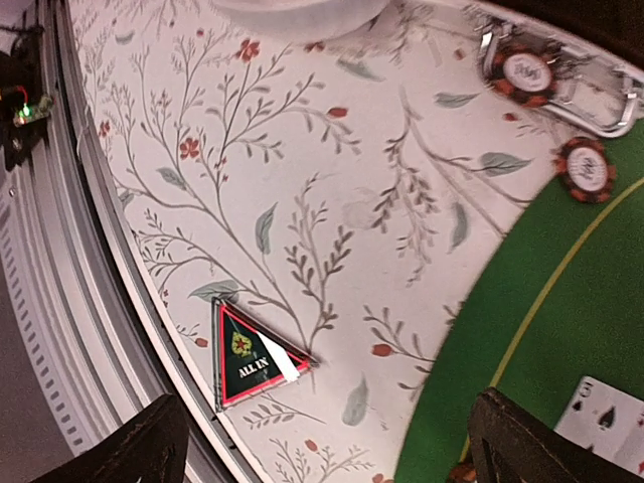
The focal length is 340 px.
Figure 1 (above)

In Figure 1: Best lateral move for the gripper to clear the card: left.
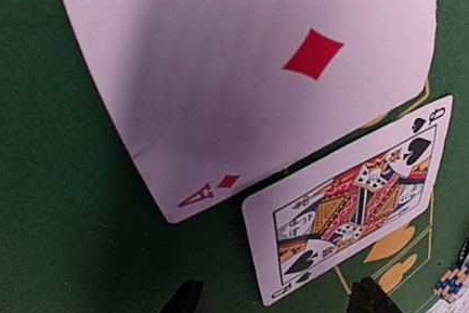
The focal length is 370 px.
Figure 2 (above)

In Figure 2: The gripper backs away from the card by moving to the left.
